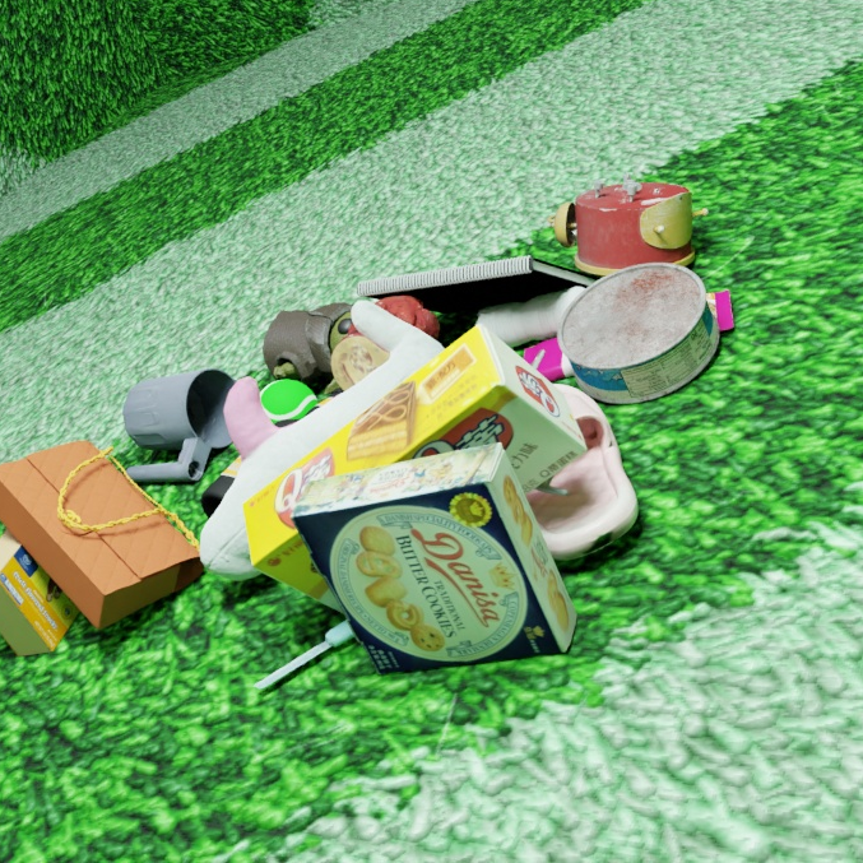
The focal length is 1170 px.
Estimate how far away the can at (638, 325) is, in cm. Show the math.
Opposite edges: (558, 333), (719, 333)
Real span ≈ 13.7 cm
Span in the image = 719 - 558 = 161 px
Depth = focal length × real span / span in the image = 1170 × 13.7 / 161 = 99.6 cm
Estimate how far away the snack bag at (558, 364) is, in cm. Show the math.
Opposite edges: (529, 363), (732, 306)
Real span ≈ 19.1 cm
Span in the image = √((732 - 529)² + (363 - 306)²) = 211 px
Depth = focal length × real span / span in the image = 1170 × 19.1 / 211 = 105.9 cm
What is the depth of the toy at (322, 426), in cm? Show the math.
Opposite edges: (403, 320), (204, 563)
Real span ≈ 26.5 cm
Span in the image = √((403 - 204)² + (563 - 320)²) = 314 px
Depth = focal length × real span / span in the image = 1170 × 26.5 / 314 = 98.7 cm
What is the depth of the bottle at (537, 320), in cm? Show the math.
Opposite edges: (477, 318), (584, 291)
Real span ≈ 10.6 cm
Span in the image = √((584 - 477)² + (318 - 291)²) = 110 px
Depth = focal length × real span / span in the image = 1170 × 10.6 / 110 = 112.7 cm
